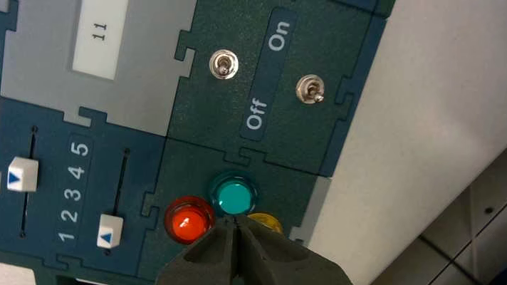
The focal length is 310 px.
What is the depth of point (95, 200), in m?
0.199
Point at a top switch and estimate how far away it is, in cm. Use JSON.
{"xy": [225, 65], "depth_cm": 18.3}
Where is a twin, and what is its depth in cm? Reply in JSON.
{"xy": [311, 88], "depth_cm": 18.7}
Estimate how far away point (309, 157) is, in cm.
19.9
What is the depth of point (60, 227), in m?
0.202
